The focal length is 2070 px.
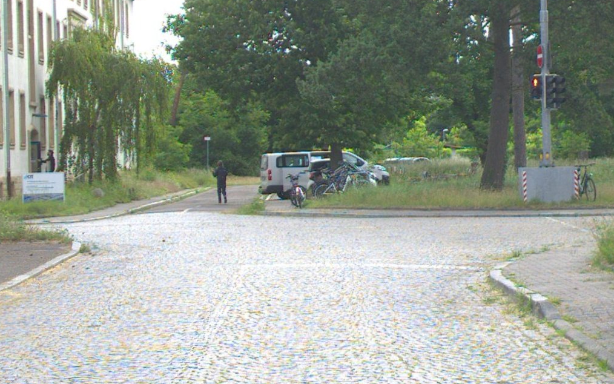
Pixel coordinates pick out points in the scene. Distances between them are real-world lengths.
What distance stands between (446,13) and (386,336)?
43.6 meters

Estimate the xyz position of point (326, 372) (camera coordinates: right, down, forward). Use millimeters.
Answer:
(132, 1249, 14462)

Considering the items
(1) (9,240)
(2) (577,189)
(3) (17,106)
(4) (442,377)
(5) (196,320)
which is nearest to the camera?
(4) (442,377)

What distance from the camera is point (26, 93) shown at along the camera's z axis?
7500 cm

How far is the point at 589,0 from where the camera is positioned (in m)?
56.6

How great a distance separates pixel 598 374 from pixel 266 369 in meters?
2.41

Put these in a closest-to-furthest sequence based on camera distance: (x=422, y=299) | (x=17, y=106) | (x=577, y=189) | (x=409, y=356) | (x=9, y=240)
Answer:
(x=409, y=356), (x=422, y=299), (x=9, y=240), (x=577, y=189), (x=17, y=106)

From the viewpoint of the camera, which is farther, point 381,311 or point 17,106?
point 17,106

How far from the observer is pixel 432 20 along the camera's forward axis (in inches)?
2299

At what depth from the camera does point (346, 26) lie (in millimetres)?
71403

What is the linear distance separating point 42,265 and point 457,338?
14.4 meters

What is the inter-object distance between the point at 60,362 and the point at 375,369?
2.51m

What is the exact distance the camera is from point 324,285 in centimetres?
2412

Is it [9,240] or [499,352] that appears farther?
[9,240]

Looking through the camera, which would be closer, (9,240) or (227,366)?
(227,366)

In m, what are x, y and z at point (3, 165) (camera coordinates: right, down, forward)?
(-10.17, -0.89, 70.03)

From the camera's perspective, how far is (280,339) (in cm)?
1683

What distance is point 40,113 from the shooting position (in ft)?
258

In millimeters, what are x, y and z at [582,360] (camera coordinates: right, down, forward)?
(2102, 1275, 15787)

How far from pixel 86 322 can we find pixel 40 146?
59954 mm

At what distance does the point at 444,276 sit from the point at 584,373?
1113 cm

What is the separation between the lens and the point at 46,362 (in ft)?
51.5

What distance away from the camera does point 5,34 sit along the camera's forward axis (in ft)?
233
